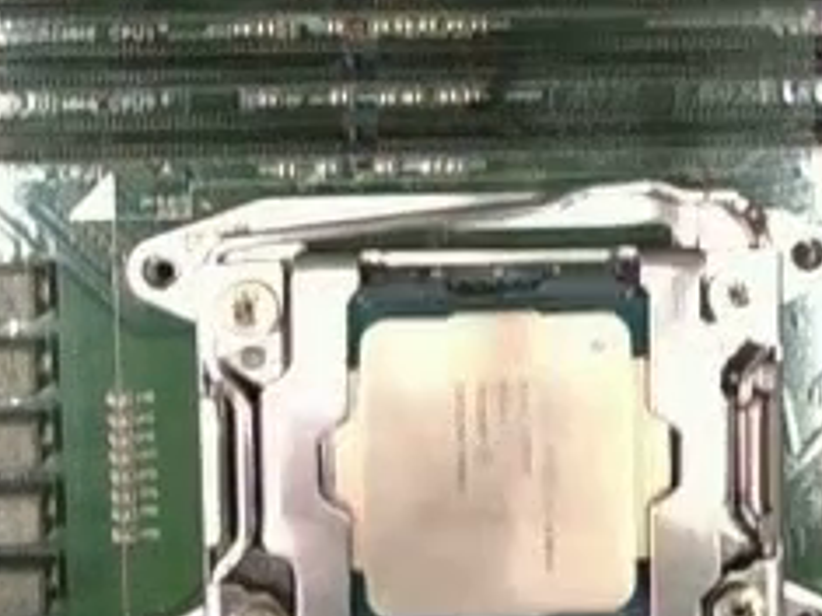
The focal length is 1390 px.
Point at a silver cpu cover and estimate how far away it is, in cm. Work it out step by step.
Position in the image: (491, 425)
Edge pixels: (205, 467), (777, 437)
Size in pixels = √((777 - 205)² + (467 - 437)²) = 573 px
Actual size ≈ 8.2 cm
Distance = focal length · actual size / size in pixels = 1390 · 8.2 / 573 = 19.9 cm
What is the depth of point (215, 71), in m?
0.196
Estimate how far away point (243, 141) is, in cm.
19.7
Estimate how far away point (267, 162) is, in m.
0.198
